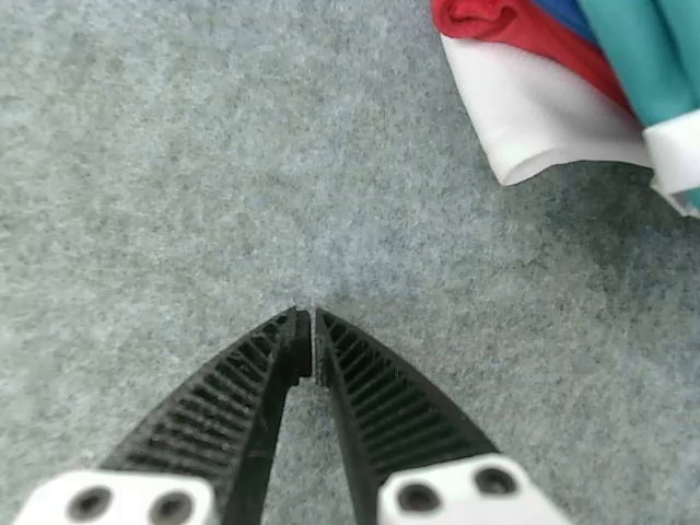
<question>What distance is the white shirt at (532, 120) from the camera at? Report lengths in centimetres.</question>
<answer>about 11.8 cm</answer>
<question>Can you tell how far the surface at (497, 153) is from the camera? Report lengths in centimetres.</question>
<answer>about 12.4 cm</answer>
<question>camera to the surface at (448, 60) distance pls
Report lengths in centimetres.</question>
<answer>about 13.1 cm</answer>
<question>Can you measure the surface at (384, 35) to the white shirt at (532, 120)? Report lengths in centimetres.</question>
<answer>about 4.9 cm</answer>
<question>Less than 8 cm between the lens and the surface at (562, 509)? Yes or no?</question>
<answer>no</answer>
<question>Estimate how far from the lens the surface at (184, 138) is. Report lengths in centimetres.</question>
<answer>about 13.2 cm</answer>
<question>How far away does the surface at (396, 258) sit from the point where this was shot? Report lengths in centimetres.</question>
<answer>about 13.7 cm</answer>
<question>What distance separates the surface at (384, 35) from the camera? Report lengths in centimetres.</question>
<answer>about 13.8 cm</answer>
